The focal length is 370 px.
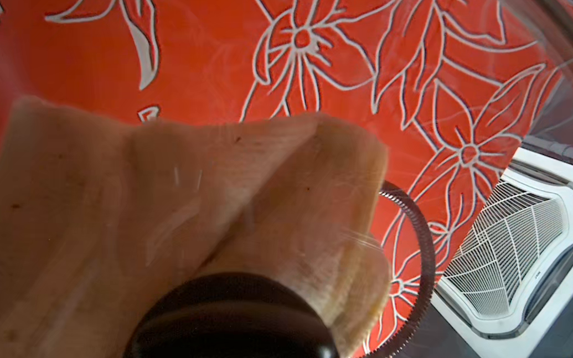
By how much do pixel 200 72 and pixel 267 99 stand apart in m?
0.121

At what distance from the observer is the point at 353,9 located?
633mm

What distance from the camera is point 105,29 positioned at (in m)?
0.556

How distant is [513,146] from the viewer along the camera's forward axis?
0.781 metres

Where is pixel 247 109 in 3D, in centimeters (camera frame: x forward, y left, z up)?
(64.2, 7.2, 11.2)

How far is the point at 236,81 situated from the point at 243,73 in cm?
1.7

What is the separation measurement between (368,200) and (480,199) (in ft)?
2.463

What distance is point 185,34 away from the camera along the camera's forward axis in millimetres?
585

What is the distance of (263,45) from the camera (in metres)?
0.617

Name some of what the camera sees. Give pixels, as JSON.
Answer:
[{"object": "glass lid", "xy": [269, 41]}]

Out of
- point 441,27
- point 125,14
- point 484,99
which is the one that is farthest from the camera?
point 484,99

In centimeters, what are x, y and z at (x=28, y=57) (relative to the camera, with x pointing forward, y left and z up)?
(54.2, 41.2, 18.2)

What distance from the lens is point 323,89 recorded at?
2.171 ft

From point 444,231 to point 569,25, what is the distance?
720 millimetres

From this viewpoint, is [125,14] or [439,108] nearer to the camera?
[125,14]

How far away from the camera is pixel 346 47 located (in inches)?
25.56

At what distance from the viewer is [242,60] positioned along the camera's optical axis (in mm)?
616
